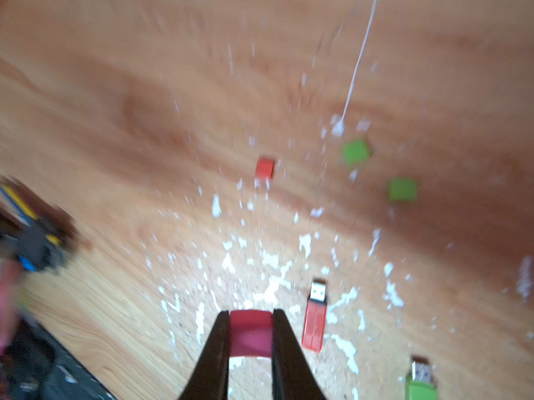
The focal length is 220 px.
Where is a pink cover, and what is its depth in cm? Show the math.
Pixel: (251, 332)
Edge pixels: (230, 333), (272, 334)
Apparent size = √((272 - 230)² + (334 - 333)²) = 42 px
Actual size ≈ 1.6 cm
Depth = focal length · actual size / apparent size = 220 · 1.6 / 42 = 8.4 cm
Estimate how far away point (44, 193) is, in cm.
30.7
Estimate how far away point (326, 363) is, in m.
0.200
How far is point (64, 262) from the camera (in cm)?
28.4
